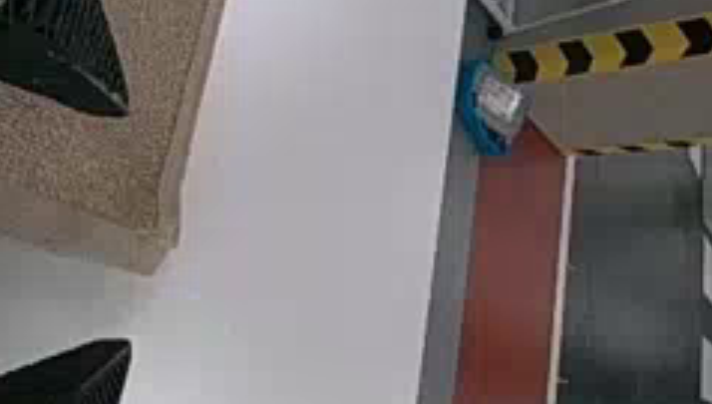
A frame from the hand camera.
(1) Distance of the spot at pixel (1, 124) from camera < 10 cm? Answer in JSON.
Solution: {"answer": false}
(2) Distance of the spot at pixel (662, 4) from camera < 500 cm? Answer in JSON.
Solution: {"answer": true}
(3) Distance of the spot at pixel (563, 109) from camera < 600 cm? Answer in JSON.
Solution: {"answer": true}
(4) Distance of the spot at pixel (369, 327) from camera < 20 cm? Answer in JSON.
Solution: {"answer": false}
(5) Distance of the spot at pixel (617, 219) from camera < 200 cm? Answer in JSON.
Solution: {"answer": false}
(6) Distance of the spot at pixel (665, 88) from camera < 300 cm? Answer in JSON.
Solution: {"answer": true}
